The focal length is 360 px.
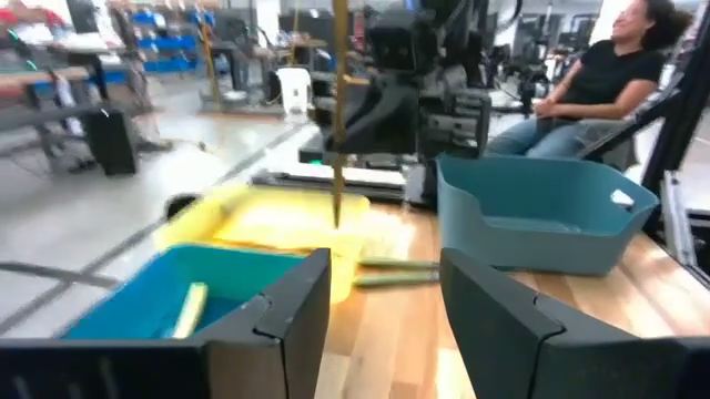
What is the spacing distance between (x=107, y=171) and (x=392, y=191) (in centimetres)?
329.5

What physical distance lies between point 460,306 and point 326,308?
3.4 cm

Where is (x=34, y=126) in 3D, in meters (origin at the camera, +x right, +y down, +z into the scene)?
(-2.756, -0.646, 3.040)

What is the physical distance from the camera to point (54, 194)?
2.775 meters

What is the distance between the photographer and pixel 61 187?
288.8cm

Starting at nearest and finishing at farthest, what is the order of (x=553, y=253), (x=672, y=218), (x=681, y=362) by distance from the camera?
(x=681, y=362)
(x=553, y=253)
(x=672, y=218)

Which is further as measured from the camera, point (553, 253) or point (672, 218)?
point (672, 218)

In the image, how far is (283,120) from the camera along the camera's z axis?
5.092m

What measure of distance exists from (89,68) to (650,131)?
14.396 feet

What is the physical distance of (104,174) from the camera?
3.158 m

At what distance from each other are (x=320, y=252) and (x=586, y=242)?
1.582 ft

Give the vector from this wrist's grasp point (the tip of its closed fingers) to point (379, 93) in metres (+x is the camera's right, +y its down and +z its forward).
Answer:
(0.011, -0.119, 0.221)

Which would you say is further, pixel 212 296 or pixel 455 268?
pixel 212 296

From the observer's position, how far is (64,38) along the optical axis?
3369mm

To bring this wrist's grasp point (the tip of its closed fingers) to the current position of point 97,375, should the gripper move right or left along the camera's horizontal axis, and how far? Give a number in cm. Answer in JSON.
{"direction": "left", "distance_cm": 3.6}

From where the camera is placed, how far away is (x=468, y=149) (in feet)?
0.993

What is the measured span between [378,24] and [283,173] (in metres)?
0.530

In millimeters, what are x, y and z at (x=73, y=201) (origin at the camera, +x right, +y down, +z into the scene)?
(-2122, -9, 2661)

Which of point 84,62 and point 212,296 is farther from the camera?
point 84,62

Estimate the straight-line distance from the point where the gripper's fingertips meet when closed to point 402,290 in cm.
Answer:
37.6

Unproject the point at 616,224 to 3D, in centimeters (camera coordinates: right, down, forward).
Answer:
(38.2, 3.3, 52.5)

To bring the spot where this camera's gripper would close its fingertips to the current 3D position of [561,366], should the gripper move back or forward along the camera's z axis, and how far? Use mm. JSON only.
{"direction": "back", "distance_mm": 55}

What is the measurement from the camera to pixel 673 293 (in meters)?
0.475

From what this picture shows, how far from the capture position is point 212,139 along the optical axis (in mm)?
4230

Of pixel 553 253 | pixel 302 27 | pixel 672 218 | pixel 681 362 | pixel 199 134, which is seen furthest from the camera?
pixel 302 27

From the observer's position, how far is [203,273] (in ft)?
1.430

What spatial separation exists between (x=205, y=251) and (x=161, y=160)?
3.583m
